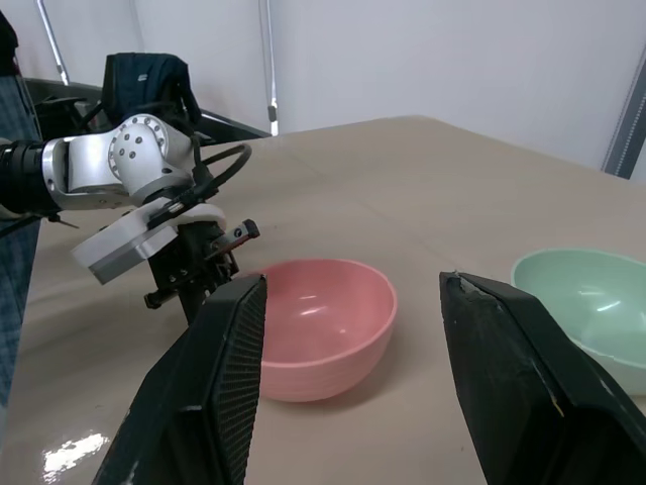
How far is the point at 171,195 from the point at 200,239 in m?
0.039

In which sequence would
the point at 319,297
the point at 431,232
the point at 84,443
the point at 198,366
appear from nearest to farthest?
the point at 198,366
the point at 84,443
the point at 319,297
the point at 431,232

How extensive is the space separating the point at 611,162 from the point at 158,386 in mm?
912

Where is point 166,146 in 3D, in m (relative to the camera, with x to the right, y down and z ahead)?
(-0.113, -0.072, 0.295)

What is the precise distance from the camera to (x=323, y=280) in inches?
12.88

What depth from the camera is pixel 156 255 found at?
0.932 feet

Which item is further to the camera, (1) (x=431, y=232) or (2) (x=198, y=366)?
(1) (x=431, y=232)

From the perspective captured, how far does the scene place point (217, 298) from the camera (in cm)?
7.8

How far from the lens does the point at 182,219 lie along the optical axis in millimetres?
273

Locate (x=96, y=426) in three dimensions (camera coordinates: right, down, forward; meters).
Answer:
(-0.145, 0.120, 0.257)

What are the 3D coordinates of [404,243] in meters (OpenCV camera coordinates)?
(0.095, 0.000, 0.436)

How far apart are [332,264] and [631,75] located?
2.547ft

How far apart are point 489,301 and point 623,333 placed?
31.1 centimetres

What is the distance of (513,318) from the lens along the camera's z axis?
6.9cm

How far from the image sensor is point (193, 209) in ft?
0.917

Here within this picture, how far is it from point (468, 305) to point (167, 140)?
0.896ft

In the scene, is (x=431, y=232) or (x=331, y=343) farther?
(x=431, y=232)

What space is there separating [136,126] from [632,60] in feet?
2.842

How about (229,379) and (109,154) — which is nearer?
(229,379)

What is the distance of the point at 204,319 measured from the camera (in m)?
0.072

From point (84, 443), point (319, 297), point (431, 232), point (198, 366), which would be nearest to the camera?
point (198, 366)

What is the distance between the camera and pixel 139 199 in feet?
0.960

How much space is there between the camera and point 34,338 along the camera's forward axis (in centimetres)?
33.3
